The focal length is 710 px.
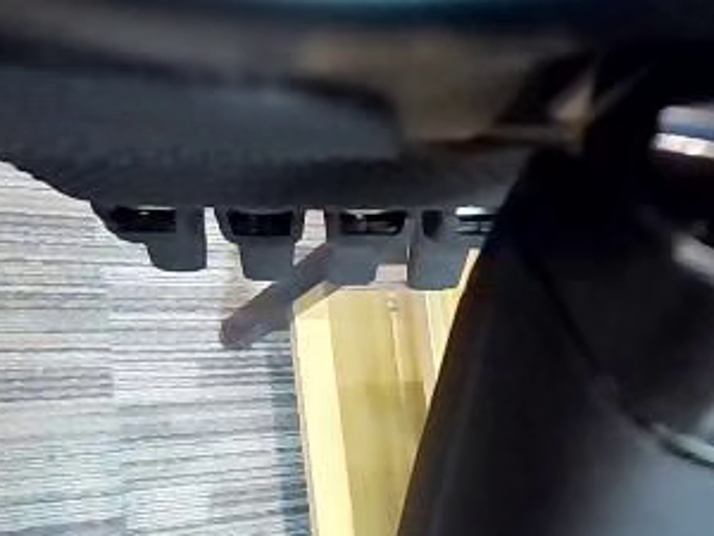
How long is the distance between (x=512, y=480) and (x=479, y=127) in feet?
0.084

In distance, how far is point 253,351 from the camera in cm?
61.4

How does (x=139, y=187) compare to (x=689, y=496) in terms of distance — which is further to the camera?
(x=139, y=187)

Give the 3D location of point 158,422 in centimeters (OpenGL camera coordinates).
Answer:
(-16.4, -12.6, -56.0)

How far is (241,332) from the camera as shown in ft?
1.885

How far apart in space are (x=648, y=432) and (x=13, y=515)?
1.829 feet

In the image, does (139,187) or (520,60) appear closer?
(520,60)

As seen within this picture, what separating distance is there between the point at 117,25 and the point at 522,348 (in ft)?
0.108

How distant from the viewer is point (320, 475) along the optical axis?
1.683 ft

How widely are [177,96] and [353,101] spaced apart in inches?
0.49

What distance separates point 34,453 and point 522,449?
54.9 centimetres

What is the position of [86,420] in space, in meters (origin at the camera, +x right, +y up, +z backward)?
(-0.213, -0.119, -0.534)

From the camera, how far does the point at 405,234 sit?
0.097m

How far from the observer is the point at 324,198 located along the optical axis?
72 millimetres

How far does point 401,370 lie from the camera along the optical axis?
1.829 feet

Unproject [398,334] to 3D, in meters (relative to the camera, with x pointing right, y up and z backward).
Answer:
(0.033, -0.054, -0.564)

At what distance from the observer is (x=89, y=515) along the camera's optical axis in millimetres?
517

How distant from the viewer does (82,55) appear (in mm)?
48

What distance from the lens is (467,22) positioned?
0.151 feet
